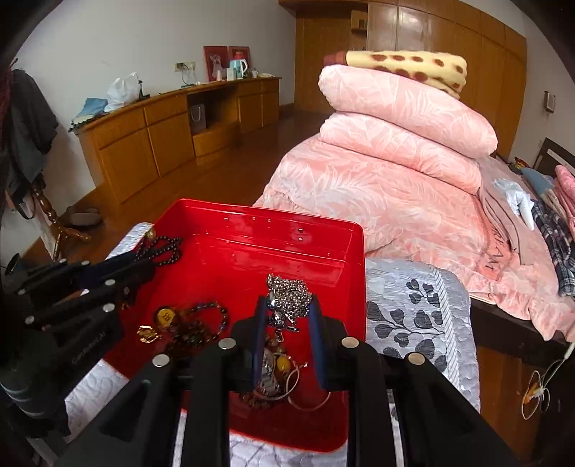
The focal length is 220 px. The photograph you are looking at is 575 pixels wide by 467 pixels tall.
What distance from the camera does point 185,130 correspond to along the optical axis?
1.415m

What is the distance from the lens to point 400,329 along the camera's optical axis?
8.60 inches

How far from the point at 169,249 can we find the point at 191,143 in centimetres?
172.9

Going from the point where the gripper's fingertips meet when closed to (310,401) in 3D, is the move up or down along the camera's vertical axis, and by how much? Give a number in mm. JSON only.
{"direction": "down", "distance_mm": 109}

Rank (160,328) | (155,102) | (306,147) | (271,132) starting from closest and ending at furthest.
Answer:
(160,328)
(306,147)
(155,102)
(271,132)

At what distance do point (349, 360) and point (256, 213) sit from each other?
225 millimetres

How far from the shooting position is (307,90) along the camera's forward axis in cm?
314.1

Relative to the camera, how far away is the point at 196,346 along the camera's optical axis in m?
0.194

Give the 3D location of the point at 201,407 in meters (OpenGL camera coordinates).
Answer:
(-0.023, -0.043, -0.044)

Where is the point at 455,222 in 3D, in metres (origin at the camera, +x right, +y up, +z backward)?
(0.469, 0.063, -0.484)

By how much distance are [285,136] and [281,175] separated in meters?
1.760

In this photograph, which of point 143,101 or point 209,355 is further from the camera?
point 143,101

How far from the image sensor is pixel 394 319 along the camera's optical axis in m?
0.229

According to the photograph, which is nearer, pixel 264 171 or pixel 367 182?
pixel 367 182

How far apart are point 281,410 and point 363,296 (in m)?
0.129

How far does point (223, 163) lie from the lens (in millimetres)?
1607

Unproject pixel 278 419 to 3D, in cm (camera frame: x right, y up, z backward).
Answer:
(-0.8, -15.7, -15.4)

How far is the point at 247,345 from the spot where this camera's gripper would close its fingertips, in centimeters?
5.5

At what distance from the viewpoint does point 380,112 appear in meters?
0.574

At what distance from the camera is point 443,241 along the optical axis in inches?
19.91

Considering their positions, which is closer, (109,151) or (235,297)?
(235,297)

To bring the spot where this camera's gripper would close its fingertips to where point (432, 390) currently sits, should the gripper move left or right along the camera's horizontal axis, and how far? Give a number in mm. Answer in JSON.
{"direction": "right", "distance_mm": 45}

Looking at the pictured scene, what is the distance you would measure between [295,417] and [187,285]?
0.659 feet

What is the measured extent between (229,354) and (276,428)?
147 millimetres

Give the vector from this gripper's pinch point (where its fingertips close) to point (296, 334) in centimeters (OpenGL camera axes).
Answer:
(0.9, -5.7, -8.8)

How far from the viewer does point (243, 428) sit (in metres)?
0.144

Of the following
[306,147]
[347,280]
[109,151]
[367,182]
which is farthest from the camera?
[109,151]
